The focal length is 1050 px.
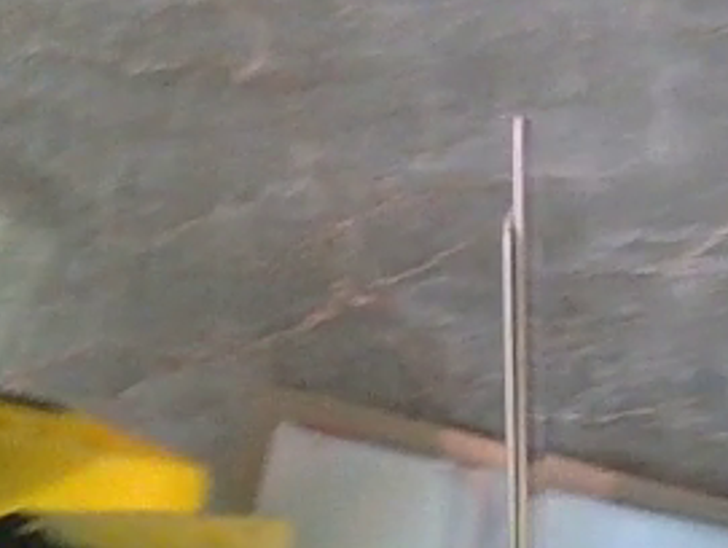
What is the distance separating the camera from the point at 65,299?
0.319 metres

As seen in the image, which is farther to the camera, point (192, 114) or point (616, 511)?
point (192, 114)

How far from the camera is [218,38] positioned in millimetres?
288

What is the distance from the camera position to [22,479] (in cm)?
22.3

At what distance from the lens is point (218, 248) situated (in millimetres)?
283

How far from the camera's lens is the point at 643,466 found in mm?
207

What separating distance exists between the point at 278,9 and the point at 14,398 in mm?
114

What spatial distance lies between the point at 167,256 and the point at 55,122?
65 mm

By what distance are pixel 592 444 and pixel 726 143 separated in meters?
0.067

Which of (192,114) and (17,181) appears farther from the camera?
(192,114)

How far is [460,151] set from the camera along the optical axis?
23.8cm

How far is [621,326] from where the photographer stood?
0.211 m

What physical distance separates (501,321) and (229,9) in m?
0.118

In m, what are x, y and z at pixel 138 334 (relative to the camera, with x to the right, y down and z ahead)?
(-0.060, 0.016, 0.299)

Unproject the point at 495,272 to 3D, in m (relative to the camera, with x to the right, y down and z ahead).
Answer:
(0.029, 0.000, 0.230)

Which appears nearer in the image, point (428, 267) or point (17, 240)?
point (17, 240)

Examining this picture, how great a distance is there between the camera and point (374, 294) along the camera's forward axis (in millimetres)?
251
